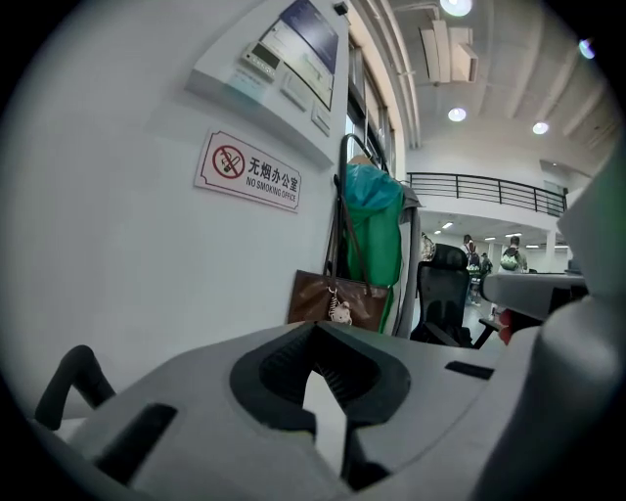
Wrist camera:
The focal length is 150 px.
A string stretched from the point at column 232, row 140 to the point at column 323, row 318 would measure 47 centimeters.
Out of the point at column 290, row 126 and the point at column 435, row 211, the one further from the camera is the point at column 435, row 211.
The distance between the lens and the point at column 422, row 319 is 80 centimeters.
